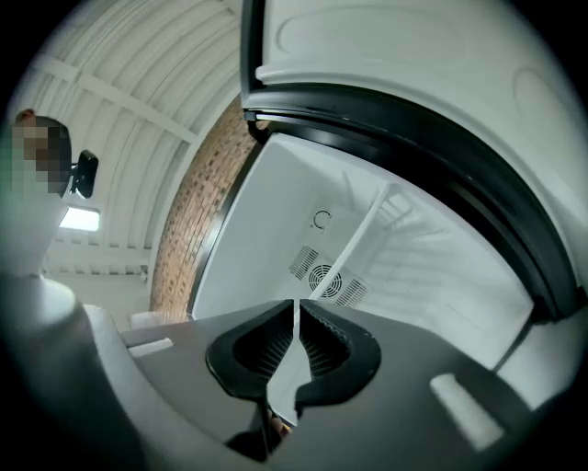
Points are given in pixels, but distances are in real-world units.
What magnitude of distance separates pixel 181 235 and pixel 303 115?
3.891 ft

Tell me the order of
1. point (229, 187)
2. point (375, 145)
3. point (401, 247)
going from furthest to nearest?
point (229, 187) → point (401, 247) → point (375, 145)

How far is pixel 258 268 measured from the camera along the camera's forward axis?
299 millimetres

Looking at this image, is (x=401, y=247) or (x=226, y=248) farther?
(x=401, y=247)

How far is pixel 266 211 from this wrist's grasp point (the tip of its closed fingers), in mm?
156

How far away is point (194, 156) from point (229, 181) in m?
0.69

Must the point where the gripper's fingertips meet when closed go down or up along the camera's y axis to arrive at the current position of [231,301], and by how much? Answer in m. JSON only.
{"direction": "down", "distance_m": 0.107}

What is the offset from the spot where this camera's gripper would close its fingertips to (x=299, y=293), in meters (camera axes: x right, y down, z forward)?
(0.019, 0.109, 0.236)

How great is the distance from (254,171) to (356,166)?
12.8cm

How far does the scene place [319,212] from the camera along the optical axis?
13.50 inches

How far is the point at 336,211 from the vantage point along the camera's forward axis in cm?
32.6

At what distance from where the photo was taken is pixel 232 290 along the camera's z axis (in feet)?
0.89

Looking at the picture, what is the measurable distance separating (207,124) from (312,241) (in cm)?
156.2

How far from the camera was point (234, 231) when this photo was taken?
0.20 meters

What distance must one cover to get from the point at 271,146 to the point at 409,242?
32.1 cm

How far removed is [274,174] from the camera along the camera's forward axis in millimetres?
195

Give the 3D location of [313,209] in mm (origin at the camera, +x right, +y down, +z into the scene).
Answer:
(47, -58, 345)

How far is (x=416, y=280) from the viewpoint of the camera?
234mm

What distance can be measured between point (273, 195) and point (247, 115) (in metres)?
0.12

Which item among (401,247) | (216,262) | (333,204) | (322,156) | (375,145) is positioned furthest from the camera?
(333,204)

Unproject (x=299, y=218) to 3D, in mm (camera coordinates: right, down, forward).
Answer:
(9, -31, 319)

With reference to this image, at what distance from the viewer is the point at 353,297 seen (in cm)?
29.1

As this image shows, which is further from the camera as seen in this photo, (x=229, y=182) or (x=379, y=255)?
(x=229, y=182)

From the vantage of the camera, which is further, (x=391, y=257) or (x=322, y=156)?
(x=391, y=257)

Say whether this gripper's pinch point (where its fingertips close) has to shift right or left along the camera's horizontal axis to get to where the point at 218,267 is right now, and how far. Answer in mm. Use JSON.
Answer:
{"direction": "left", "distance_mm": 123}

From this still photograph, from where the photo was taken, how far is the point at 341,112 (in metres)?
0.07

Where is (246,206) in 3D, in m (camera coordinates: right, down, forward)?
(-0.071, -0.037, 0.195)
